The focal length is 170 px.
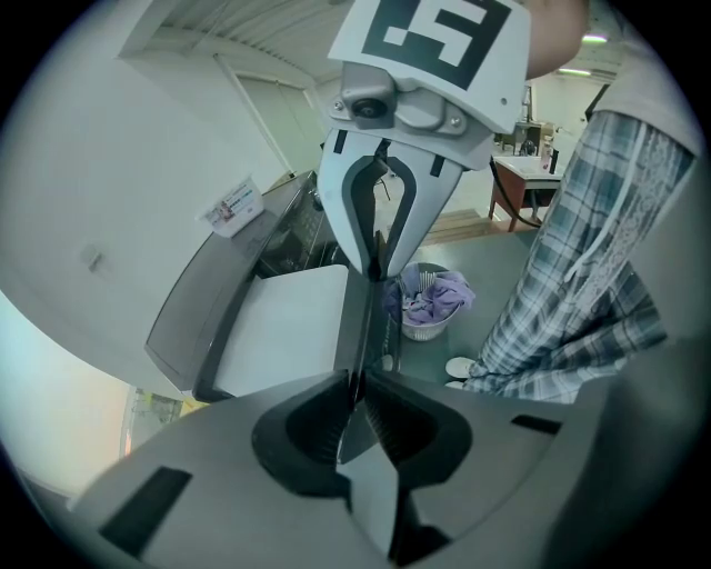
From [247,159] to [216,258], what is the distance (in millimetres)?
1570

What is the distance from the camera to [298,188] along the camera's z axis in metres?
0.37

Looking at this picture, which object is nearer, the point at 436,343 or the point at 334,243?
the point at 334,243

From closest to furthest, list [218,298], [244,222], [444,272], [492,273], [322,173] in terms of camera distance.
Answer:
1. [322,173]
2. [218,298]
3. [244,222]
4. [444,272]
5. [492,273]

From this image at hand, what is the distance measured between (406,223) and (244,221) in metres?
0.40

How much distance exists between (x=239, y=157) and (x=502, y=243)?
7.771 feet

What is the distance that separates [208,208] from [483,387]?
1046 mm

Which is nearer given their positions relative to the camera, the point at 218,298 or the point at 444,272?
the point at 218,298

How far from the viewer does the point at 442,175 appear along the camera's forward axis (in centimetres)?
9.0

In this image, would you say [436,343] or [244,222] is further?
[436,343]

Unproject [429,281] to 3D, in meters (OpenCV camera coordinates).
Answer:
(0.408, -0.035, 0.859)

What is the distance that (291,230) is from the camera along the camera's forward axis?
311 mm

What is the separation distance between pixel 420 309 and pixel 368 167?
898 millimetres

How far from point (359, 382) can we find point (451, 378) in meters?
0.91

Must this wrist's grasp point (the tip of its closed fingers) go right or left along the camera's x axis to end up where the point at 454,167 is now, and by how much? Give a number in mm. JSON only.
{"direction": "right", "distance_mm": 57}

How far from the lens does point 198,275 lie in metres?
0.33

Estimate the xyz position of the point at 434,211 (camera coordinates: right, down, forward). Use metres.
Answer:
(0.057, -0.054, 0.106)

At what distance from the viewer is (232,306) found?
19.3cm

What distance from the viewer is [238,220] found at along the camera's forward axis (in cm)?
34.1

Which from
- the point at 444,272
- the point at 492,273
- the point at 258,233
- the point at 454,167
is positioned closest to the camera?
the point at 454,167

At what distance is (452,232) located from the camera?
141.2 cm

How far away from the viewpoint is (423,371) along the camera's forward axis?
804 millimetres

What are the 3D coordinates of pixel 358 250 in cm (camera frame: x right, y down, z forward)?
(0.4, -3.1, 13.6)

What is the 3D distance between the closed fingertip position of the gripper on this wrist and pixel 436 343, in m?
0.91

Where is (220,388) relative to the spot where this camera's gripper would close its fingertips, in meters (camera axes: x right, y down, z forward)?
(-0.162, 0.063, 0.037)

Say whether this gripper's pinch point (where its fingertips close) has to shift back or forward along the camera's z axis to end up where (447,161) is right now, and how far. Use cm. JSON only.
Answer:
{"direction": "back", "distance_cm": 2.5}

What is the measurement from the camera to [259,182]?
4.386 ft
